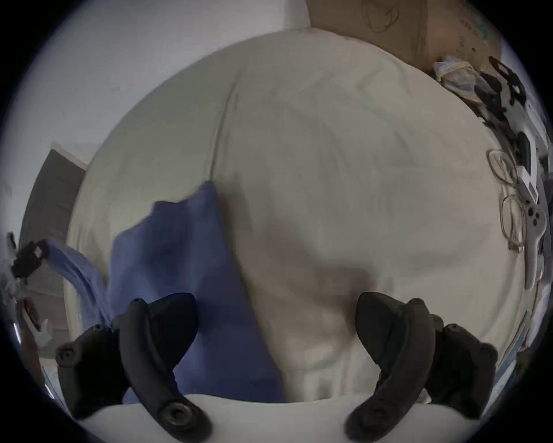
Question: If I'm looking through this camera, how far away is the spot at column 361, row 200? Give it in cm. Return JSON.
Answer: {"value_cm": 9.4}

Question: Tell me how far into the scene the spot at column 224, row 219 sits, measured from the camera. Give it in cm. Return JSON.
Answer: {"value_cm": 11.1}

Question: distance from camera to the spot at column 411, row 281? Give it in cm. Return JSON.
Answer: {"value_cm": 7.2}

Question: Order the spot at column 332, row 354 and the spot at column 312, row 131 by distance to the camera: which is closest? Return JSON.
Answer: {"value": "spot at column 332, row 354"}

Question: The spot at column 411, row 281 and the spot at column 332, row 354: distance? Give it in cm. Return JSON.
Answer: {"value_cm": 6.4}

